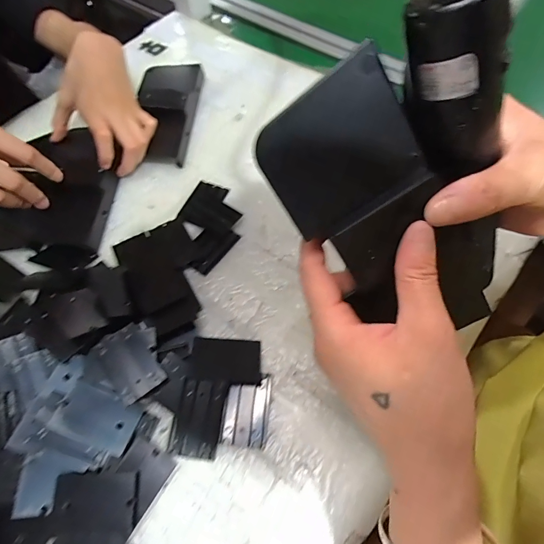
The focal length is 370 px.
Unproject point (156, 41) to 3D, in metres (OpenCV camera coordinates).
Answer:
(-0.169, -0.337, 0.533)

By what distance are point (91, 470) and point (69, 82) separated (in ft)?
1.179

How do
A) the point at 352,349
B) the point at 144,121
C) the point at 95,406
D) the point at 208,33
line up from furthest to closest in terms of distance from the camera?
the point at 208,33
the point at 144,121
the point at 95,406
the point at 352,349

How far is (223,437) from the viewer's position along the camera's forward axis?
0.275 m

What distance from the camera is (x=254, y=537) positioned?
0.813ft

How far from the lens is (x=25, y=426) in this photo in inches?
10.14

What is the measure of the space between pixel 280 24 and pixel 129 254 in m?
0.431

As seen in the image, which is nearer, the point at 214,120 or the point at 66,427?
the point at 66,427

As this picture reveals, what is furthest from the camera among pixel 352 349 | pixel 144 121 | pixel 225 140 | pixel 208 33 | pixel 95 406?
pixel 208 33

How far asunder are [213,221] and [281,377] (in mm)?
165

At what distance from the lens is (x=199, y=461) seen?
268 mm

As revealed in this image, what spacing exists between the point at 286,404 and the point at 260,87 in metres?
0.390

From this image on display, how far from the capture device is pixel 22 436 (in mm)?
254

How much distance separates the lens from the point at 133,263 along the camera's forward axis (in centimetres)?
34.3

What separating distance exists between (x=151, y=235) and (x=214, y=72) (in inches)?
10.55

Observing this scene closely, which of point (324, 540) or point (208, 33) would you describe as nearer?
point (324, 540)

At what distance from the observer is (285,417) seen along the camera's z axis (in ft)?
0.916

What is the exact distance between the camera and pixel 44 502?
251mm

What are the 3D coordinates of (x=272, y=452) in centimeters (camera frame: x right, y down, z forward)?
(0.1, 13.3, 27.0)

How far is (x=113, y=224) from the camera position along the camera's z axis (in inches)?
14.80

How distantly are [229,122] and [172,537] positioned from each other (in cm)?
41.3

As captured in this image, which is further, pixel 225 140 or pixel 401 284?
pixel 225 140

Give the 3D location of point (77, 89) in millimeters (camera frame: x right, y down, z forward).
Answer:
(-194, -182, 364)
